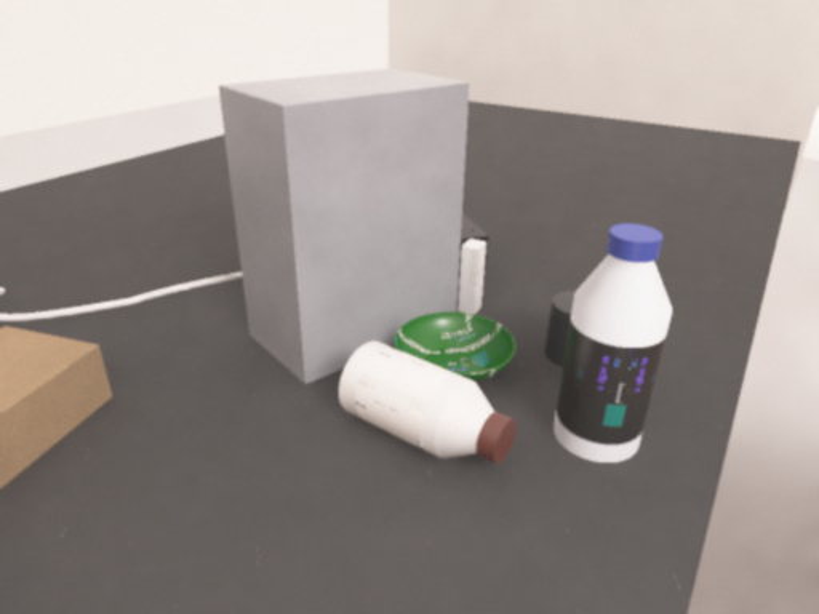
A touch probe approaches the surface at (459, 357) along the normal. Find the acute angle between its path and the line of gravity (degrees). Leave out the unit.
1

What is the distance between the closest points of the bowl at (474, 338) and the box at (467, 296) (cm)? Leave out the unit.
4.4

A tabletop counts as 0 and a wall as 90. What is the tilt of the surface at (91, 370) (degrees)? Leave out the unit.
90

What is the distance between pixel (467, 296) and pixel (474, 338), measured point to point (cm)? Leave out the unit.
6.3

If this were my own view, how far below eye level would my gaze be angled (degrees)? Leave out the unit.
28

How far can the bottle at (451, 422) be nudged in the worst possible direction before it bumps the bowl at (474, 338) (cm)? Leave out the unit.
0.8

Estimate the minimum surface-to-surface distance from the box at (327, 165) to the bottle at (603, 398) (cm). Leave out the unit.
15.0

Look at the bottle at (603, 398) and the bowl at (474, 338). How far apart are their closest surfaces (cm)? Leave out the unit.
4.8

